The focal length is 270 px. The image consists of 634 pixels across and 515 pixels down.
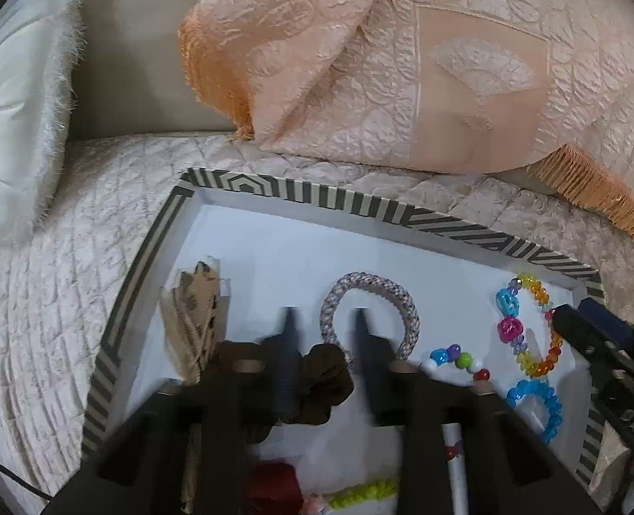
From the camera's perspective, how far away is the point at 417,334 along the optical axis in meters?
0.143

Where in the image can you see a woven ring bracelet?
[370, 288]

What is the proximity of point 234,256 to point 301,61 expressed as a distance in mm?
142

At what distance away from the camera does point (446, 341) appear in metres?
0.143

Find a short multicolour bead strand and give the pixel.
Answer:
(455, 358)

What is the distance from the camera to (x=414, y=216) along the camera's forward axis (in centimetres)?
15.0

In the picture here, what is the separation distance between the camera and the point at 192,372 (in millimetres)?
109

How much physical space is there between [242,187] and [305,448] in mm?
161

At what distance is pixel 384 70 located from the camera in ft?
0.514

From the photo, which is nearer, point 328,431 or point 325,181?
point 328,431

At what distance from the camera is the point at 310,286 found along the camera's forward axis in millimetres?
159

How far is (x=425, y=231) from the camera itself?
157 mm

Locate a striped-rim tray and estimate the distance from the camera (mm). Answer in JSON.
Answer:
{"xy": [291, 188], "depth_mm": 157}

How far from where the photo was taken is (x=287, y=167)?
21.6 centimetres

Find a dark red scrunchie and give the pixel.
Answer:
[274,486]

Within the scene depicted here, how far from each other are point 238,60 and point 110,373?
22.3 cm

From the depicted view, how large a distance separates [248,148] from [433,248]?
0.182 meters

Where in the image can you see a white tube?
[455, 469]

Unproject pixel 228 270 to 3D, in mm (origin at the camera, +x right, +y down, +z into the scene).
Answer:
(-56, 8, 163)

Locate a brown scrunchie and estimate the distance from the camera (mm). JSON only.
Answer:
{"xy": [326, 382], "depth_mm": 114}

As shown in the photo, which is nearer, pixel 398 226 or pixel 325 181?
pixel 398 226

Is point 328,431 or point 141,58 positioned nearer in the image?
point 328,431

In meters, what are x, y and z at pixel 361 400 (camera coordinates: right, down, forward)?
(0.024, 0.078, 0.130)
